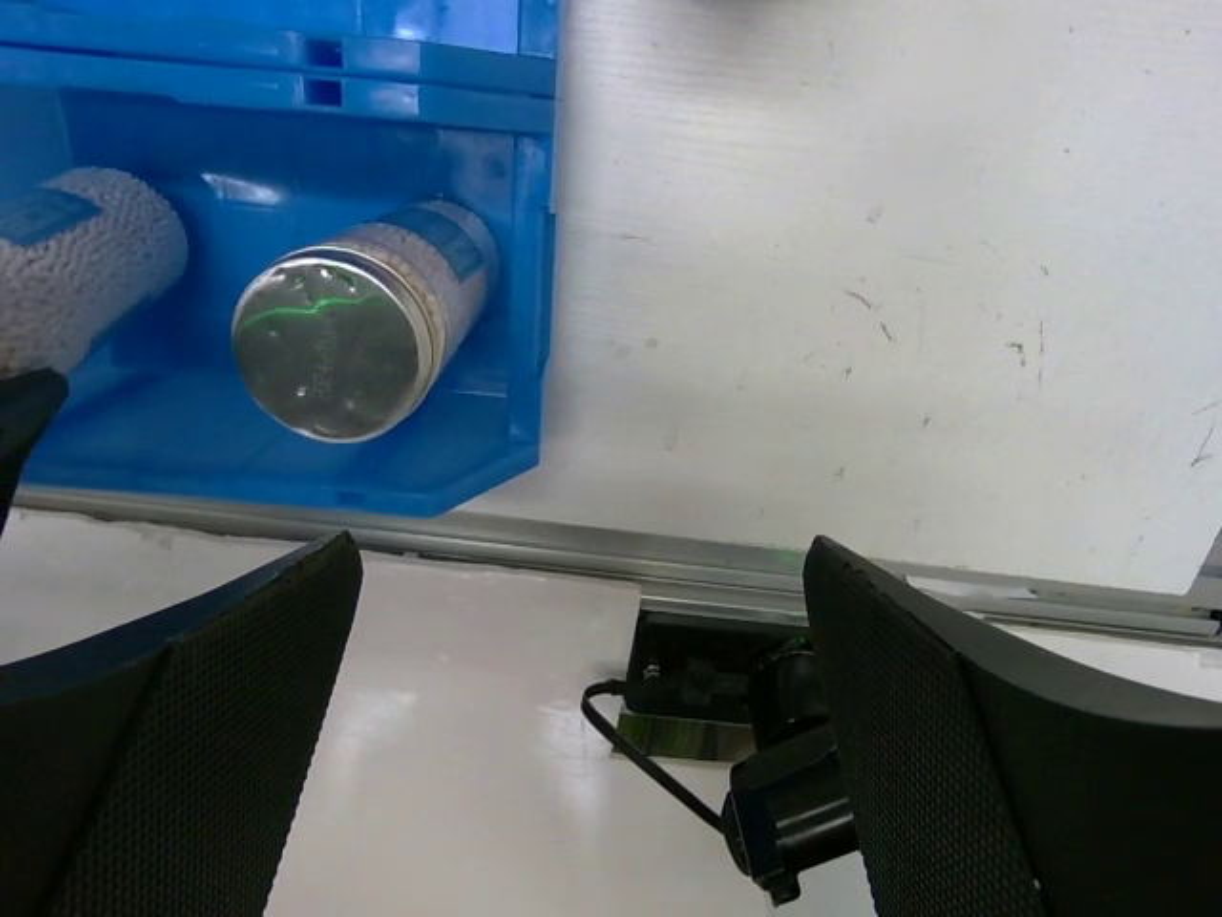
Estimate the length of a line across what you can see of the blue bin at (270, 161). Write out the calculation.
Actual size ≈ 15.2 cm
Edge pixels: (248, 502), (285, 72)
Size in pixels = √((285 − 248)² + (502 − 72)²) = 432 px
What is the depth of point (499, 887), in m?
0.53
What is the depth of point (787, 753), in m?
0.34
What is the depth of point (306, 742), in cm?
12.6
